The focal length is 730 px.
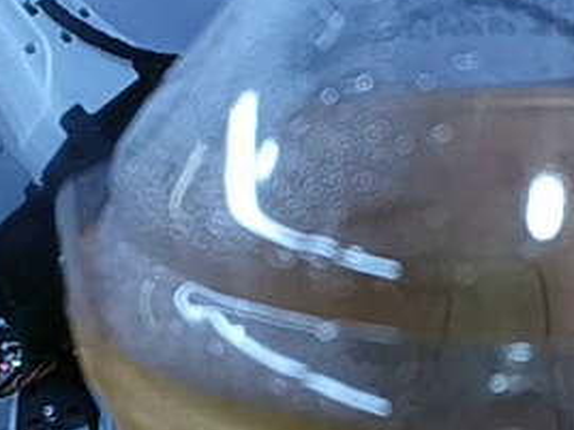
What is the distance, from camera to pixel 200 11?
66.9 cm

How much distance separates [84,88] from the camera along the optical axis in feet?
1.03

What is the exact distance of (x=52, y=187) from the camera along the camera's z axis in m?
0.33

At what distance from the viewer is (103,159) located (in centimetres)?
31.2

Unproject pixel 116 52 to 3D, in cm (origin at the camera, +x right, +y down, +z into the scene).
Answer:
(-8.0, -7.5, 32.9)

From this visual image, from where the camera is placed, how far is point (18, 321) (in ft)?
1.78

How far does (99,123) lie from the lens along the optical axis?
1.030 feet

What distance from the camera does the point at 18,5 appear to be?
0.31 metres

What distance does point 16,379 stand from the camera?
0.56 m

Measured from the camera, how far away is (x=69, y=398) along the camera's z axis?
1.732 feet
